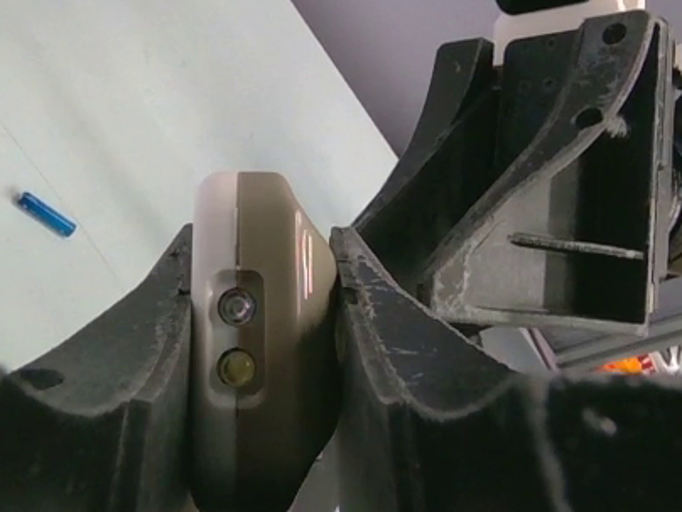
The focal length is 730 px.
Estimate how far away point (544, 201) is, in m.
0.22
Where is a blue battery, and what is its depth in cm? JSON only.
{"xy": [27, 200], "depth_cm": 50.0}
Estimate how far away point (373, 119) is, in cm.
90.5
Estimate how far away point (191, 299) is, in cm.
10.5
